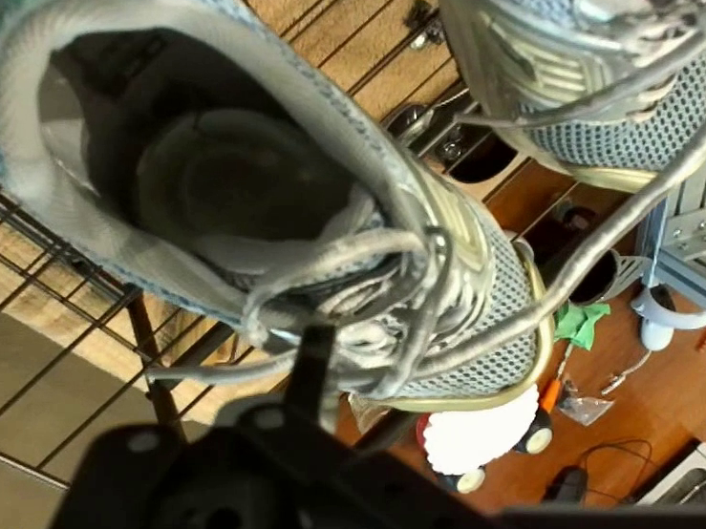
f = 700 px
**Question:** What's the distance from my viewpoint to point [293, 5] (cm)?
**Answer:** 49

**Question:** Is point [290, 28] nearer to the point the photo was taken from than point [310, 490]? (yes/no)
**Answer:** no

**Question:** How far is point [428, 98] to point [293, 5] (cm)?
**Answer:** 16

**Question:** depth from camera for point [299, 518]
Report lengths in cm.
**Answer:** 10

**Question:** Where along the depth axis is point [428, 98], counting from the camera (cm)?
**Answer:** 60

